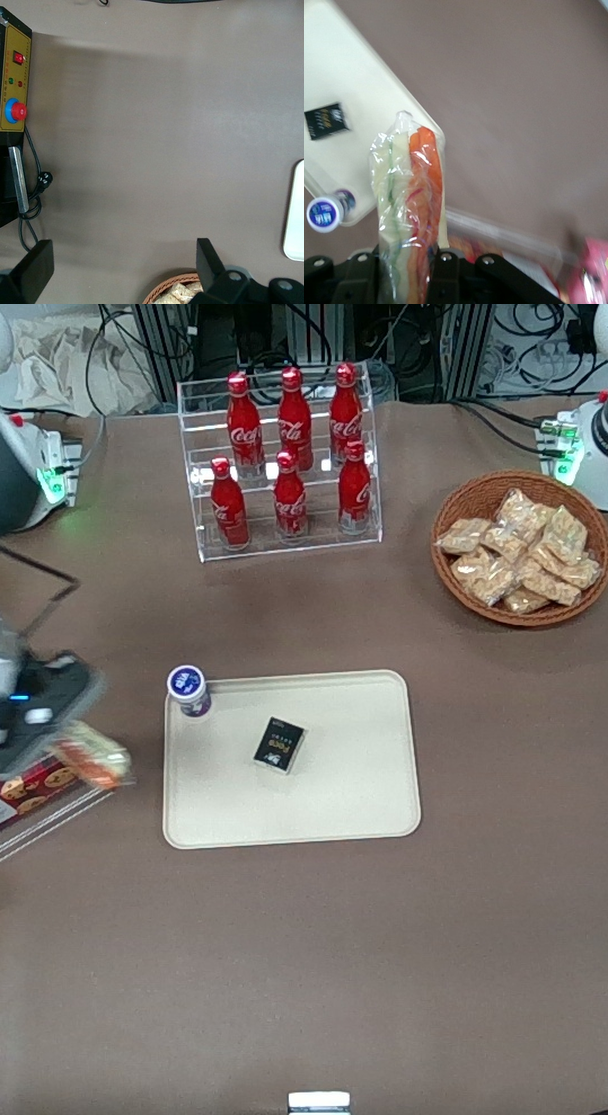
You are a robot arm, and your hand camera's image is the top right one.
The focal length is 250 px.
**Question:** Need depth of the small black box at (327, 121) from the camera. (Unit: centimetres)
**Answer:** Depth: 44.1 centimetres.

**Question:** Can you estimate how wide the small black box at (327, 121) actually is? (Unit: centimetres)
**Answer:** Looks like 6.9 centimetres.

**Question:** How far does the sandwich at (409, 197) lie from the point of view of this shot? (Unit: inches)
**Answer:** I'd estimate 5.4 inches.

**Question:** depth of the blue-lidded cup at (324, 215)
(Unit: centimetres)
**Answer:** Roughly 38.8 centimetres from the viewpoint.

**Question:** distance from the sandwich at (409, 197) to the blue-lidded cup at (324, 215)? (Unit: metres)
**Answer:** Looks like 0.304 metres.

